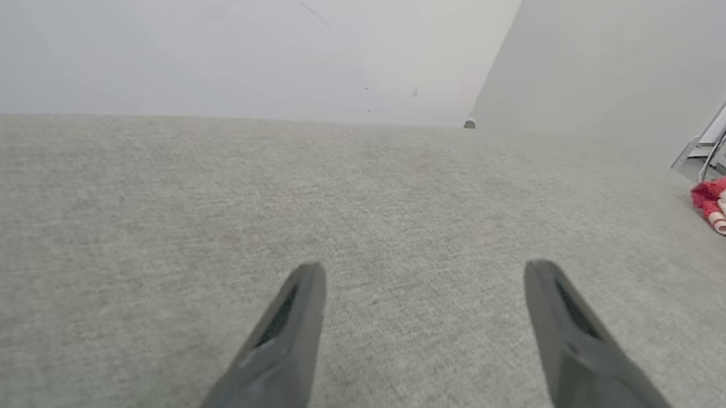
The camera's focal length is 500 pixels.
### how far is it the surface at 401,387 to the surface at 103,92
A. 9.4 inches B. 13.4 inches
B.

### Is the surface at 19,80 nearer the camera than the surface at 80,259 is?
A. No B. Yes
A.

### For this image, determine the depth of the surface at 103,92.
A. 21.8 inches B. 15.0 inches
B.

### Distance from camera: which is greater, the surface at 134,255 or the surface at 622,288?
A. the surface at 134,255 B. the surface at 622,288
B.

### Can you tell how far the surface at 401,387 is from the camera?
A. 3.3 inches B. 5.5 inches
B.

